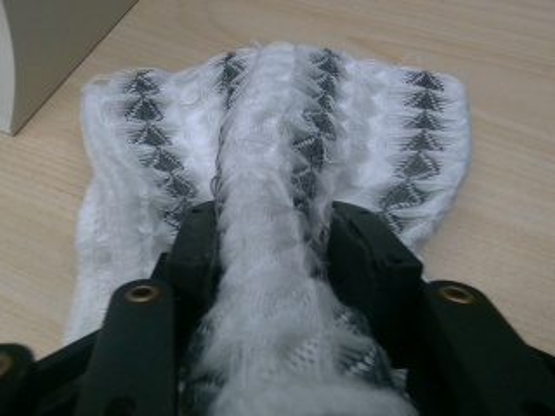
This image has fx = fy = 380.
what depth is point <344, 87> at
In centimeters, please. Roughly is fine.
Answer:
12
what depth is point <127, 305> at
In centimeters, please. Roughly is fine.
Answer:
6
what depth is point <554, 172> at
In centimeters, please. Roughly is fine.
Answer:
14
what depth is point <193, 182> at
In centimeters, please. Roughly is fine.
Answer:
10
